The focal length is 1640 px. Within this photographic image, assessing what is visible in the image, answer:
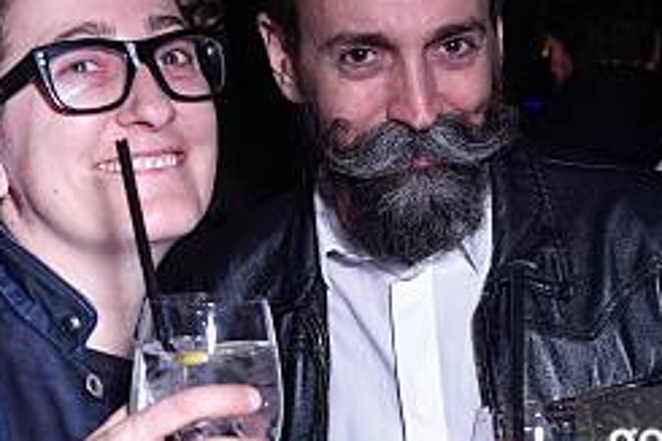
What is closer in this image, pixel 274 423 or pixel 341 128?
pixel 274 423

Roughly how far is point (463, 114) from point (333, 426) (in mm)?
462

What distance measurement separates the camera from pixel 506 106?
229 cm

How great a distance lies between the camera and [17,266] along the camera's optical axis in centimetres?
180

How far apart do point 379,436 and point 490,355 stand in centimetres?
18

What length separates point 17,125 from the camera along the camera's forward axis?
1811 millimetres

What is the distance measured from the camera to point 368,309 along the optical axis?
227cm

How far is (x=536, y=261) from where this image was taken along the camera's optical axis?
7.16 feet

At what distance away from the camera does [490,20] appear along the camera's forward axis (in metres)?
2.37

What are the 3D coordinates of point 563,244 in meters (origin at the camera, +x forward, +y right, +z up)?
(2.19, 0.31, -0.03)

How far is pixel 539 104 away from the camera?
834cm

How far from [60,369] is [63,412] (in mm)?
49

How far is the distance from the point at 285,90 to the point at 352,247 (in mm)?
332

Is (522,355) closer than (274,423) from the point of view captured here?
No

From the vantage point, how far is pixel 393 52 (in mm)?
2307

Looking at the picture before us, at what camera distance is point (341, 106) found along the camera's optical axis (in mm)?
2320

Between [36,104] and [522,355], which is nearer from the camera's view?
[36,104]

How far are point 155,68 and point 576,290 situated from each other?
672 mm

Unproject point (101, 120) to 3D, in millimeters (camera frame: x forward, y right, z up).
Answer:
(1782, -245, 106)

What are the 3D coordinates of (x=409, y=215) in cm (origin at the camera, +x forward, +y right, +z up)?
(217, 10, 1)

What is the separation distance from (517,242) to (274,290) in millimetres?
352
